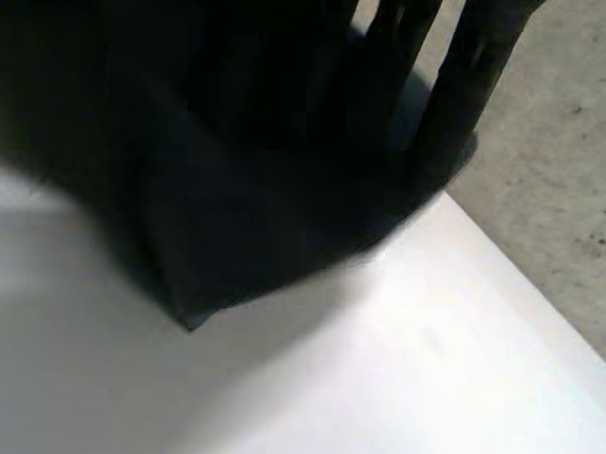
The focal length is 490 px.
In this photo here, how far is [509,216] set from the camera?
0.552 meters

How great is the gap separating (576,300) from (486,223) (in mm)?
116

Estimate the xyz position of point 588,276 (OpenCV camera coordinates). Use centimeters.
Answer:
(28.7, 5.0, 51.5)

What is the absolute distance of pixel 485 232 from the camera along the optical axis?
56.4 cm

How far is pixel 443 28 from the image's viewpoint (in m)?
0.582

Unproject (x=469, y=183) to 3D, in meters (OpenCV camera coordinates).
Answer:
(0.190, -0.051, 0.573)

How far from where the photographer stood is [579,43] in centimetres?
50.9

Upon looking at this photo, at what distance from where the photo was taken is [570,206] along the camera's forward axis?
0.520 meters

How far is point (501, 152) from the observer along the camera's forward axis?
1.814ft

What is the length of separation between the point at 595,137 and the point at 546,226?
10.0 centimetres

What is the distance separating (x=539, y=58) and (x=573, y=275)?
0.230m

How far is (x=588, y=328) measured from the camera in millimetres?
518

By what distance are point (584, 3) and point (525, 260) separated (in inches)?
10.67

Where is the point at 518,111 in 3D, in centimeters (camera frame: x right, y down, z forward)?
(23.4, -12.6, 54.2)

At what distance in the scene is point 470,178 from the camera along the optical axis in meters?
0.572

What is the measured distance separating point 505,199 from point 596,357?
17.7cm

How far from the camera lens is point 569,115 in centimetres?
51.6
